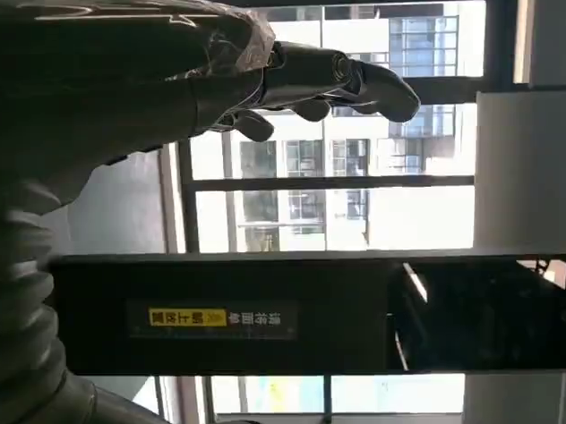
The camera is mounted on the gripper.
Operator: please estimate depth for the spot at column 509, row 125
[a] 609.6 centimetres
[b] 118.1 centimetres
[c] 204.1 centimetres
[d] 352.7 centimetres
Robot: [c]
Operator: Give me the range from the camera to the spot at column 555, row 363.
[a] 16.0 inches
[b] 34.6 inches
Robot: [a]
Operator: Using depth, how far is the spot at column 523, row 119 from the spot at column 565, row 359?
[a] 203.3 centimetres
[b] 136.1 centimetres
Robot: [a]
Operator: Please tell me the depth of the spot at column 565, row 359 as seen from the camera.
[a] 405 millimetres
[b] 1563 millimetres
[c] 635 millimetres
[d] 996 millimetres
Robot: [a]
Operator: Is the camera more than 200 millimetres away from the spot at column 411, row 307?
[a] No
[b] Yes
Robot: [b]
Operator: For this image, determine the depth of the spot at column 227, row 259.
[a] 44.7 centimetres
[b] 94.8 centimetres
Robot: [a]
